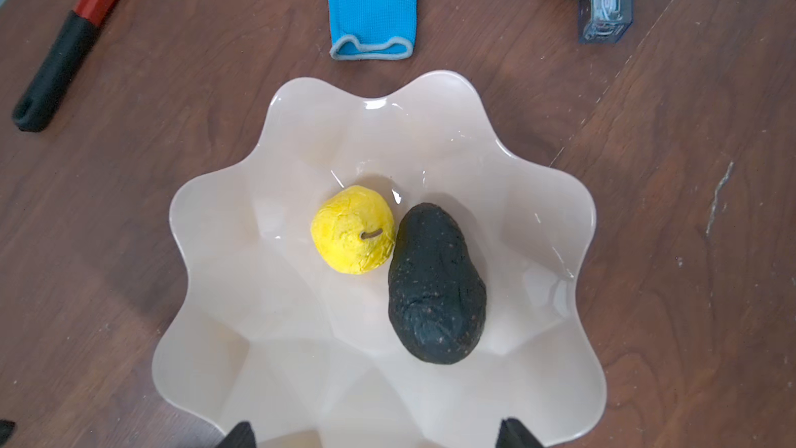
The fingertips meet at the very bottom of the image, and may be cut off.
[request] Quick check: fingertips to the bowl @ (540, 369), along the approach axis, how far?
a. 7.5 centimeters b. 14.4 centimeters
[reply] a
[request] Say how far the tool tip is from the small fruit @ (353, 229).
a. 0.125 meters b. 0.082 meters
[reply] a
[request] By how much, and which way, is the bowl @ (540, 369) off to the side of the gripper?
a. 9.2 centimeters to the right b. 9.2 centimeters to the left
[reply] a
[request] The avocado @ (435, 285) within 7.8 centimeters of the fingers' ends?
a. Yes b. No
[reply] b
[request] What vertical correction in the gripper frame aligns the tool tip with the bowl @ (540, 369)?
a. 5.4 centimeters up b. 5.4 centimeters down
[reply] b
